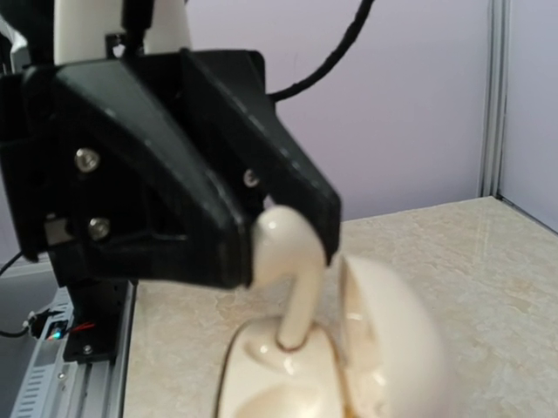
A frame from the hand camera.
- Farther one, the spot at (44, 345) or the spot at (341, 23)?
- the spot at (341, 23)
- Depth of the spot at (245, 173) from the viewer?
- 14.4 centimetres
- Which would the camera see as farther away: the spot at (443, 281) or the spot at (294, 43)?
- the spot at (294, 43)
- Tell me if the spot at (137, 329) is beyond 100 centimetres from the camera.
- no
- The spot at (306, 335) — depth?
- 9.3 centimetres
